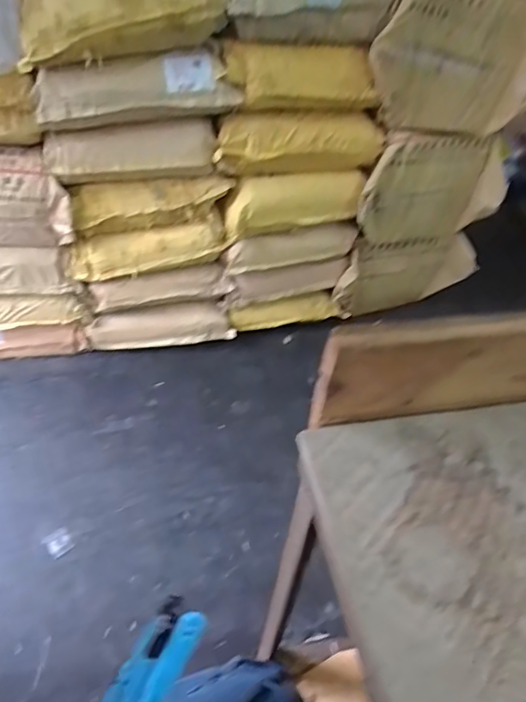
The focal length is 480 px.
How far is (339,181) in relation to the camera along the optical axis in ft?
4.18

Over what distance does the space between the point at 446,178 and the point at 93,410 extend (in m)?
1.14

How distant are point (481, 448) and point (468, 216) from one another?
117.6cm

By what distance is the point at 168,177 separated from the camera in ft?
3.92

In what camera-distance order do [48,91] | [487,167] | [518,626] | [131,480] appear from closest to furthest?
1. [518,626]
2. [48,91]
3. [131,480]
4. [487,167]

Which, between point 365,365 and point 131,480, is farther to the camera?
point 131,480

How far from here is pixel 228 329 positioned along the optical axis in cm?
146.1

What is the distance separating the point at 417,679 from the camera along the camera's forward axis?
0.932 feet

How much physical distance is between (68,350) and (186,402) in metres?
0.38

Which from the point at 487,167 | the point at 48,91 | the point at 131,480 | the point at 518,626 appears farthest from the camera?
the point at 487,167

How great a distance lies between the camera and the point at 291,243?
1.35 meters

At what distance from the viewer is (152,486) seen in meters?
1.18

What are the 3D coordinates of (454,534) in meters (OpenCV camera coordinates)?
(0.138, 0.132, 0.349)

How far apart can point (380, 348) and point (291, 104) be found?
0.95 metres

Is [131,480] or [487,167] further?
[487,167]

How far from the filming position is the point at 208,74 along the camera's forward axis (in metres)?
1.03

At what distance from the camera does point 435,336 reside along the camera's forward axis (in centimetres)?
35.4

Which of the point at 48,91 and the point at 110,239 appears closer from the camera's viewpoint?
the point at 48,91

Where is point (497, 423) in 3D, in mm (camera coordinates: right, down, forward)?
(204, 63, 421)

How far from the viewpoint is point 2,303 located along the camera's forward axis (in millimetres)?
1271

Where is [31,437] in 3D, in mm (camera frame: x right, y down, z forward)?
(-589, 220, 1236)

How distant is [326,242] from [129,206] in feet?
1.78

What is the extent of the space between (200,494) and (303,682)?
47.3 centimetres
